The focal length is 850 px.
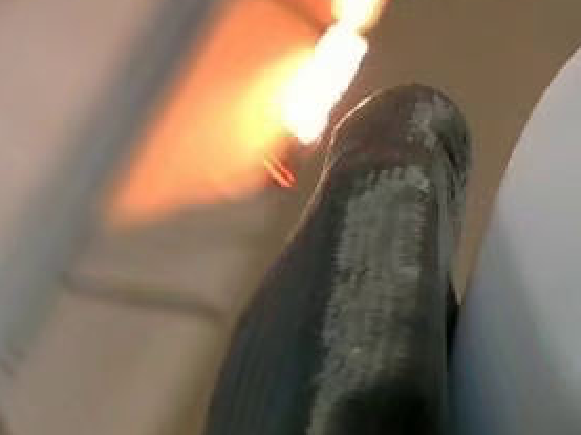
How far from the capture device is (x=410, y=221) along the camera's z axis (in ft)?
0.206

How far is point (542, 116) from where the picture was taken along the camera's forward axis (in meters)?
0.075

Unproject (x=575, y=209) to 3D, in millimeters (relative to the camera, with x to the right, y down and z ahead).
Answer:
(23, -1, 65)

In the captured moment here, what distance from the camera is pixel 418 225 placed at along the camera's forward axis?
63mm

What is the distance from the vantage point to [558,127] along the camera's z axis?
0.237ft

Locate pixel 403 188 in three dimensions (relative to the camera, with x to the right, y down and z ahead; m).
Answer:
(0.009, -0.002, 0.066)

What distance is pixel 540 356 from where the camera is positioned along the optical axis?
6.1 centimetres

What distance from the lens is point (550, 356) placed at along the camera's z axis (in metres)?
0.060

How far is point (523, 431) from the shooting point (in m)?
0.061

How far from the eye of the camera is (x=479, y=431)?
64mm

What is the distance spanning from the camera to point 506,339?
64 mm

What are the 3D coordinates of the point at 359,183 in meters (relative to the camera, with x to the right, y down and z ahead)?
(0.006, -0.003, 0.067)
